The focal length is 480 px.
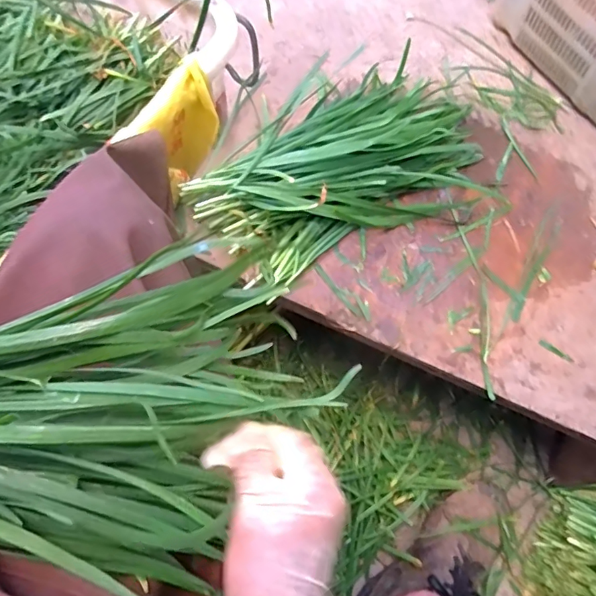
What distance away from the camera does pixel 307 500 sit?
0.878 feet

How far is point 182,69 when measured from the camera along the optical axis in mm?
536

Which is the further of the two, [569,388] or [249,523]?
[569,388]

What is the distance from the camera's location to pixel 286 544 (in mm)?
261

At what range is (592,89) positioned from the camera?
0.907 metres

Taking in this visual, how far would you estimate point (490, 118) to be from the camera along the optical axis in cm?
62.8

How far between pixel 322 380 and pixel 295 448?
0.466 m

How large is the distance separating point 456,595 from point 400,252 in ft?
1.388

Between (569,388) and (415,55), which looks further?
(415,55)

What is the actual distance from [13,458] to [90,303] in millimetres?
100

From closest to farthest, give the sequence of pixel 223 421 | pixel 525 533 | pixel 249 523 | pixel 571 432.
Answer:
pixel 249 523 < pixel 223 421 < pixel 571 432 < pixel 525 533

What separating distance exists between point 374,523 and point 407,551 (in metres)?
0.059

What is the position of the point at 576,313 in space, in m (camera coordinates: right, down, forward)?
(0.307, 0.017, 0.531)

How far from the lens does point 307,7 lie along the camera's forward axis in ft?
3.571

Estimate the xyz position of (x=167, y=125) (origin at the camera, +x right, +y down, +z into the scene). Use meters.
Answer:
(-0.144, -0.191, 0.533)

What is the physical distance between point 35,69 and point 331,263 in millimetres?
492

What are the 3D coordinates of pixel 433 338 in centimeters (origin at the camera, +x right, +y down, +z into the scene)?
(14.6, 4.4, 51.8)

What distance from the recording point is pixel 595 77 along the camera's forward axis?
885 millimetres

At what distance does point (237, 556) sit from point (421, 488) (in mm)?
494

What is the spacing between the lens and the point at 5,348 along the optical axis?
0.289 m

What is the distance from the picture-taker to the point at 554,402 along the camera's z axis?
0.492 metres

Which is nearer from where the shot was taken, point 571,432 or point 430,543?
point 571,432

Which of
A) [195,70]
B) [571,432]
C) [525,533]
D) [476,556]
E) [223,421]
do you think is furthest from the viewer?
[525,533]
